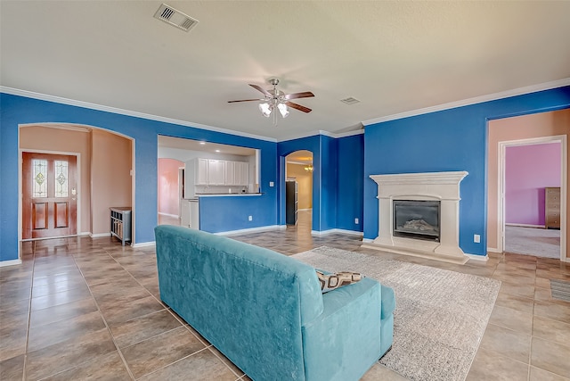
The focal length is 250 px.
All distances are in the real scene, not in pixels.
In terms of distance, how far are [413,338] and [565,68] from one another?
12.6ft

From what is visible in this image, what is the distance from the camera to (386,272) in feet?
11.9

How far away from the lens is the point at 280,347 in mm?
1301

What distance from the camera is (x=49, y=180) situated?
6062mm

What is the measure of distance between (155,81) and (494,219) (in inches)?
251

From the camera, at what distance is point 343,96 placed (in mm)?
4148

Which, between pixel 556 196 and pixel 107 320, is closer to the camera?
pixel 107 320

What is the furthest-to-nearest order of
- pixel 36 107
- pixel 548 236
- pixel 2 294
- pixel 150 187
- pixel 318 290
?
1. pixel 548 236
2. pixel 150 187
3. pixel 36 107
4. pixel 2 294
5. pixel 318 290

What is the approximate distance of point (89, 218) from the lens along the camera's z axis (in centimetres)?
656

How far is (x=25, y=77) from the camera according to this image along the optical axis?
341cm

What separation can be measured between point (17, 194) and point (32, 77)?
187cm

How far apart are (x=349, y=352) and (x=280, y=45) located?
2743 mm

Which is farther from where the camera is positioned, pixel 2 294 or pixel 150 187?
pixel 150 187

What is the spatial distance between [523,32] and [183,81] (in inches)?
153

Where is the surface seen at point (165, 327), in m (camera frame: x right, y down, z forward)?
(-1.05, 1.20, 2.22)

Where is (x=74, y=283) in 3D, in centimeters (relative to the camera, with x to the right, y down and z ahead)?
(-266, 117, 320)

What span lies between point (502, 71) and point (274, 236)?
5.24m

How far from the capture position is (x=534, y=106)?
3770 millimetres

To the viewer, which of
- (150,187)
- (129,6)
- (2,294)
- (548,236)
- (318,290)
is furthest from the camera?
(548,236)

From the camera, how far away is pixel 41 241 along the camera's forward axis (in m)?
5.69

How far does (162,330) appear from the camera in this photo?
2164mm

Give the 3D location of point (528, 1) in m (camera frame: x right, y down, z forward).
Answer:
(1.97, -1.52, 2.04)

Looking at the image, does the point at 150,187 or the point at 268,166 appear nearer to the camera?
the point at 150,187
